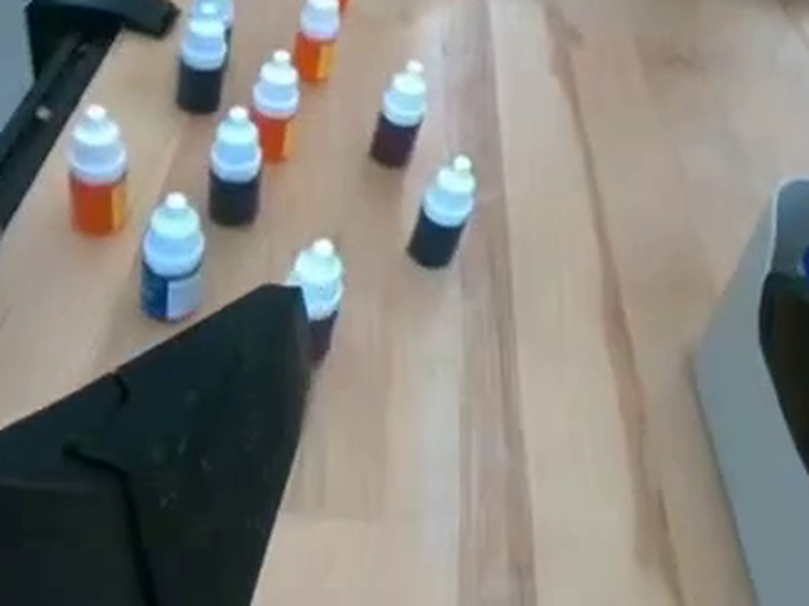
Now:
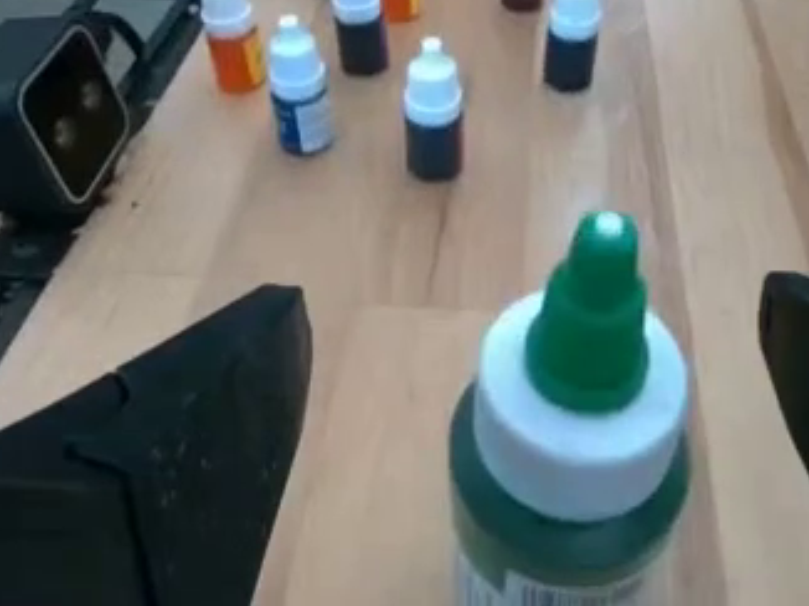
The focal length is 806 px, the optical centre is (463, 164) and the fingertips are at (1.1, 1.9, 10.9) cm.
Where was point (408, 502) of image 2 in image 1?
out of view
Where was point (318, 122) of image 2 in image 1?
[188, 291]
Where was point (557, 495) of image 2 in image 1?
out of view
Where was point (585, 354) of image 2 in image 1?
out of view
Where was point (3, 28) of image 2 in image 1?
out of view
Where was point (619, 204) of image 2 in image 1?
[473, 399]
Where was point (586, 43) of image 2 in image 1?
[455, 228]
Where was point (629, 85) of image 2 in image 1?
[486, 264]
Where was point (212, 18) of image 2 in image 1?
[81, 164]
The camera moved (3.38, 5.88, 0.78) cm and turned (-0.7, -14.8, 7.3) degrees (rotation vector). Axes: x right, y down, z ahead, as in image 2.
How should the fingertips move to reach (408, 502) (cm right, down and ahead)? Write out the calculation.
Same point in image 1: out of view, so can't triangulate
Estimated depth ≈ 18.4 cm
Right of the camera = (x − centre x) × depth / focal length = (408 − 463) × 18.4 / 806 = -1.3 cm
Down from the camera = (y − centre y) × depth / focal length = (502 − 164) × 18.4 / 806 = 7.7 cm
Offset = (right, down, depth) − fingertips = (-1.3, 7.7, 18.4) − (1.1, 1.9, 10.9) = (-2.4, 5.8, 7.5) cm
Is that point where the fingertips would close? no
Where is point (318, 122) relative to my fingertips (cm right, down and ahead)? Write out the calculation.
Same point in image 1: (188, 291)
Lens distortion: small
Corrected for the turn = (188, 291) rotated by (0.7, 14.8, -7.3) degrees = (422, 294)
Parallax in y = 294 − 122 = 172 px
Pixels from centre = 294 − 164 = 130 px
Depth = (focal length × move down − pixels from centre × move ahead) / parallax = (806 × 5.88 − 130 × 0.78) / 172 = (4739.28 − 101.4) / 172 = 4637.88 / 172 = 27.0 cm
Right of the camera = (x − centre x) × depth / focal length = (318 − 463) × 27.0 / 806 = -4.9 cm
Down from the camera = (y − centre y) × depth / focal length = (122 − 164) × 27.0 / 806 = -1.4 cm
Offset = (right, down, depth) − fingertips = (-4.9, -1.4, 27.0) − (1.1, 1.9, 10.9) = (-6.0, -3.3, 16.1) cm
Is that point where the fingertips would close? no
